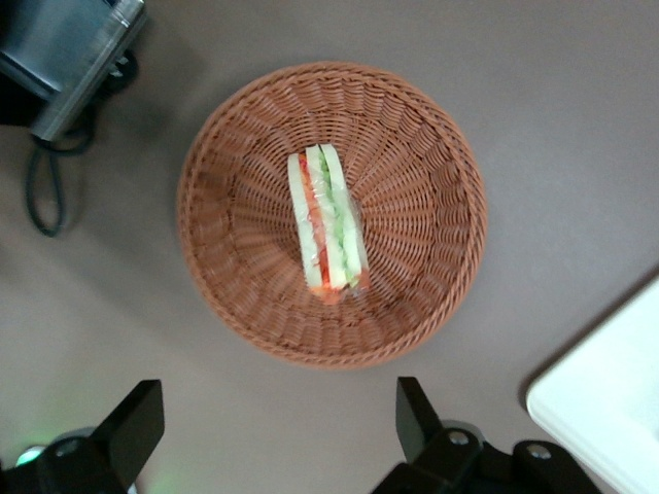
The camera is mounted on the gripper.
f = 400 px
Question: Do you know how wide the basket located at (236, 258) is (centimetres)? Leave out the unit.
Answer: 28.8

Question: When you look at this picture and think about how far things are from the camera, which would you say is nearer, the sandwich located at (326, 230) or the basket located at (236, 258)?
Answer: sandwich

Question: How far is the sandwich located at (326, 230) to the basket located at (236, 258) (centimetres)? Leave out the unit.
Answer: 14.9

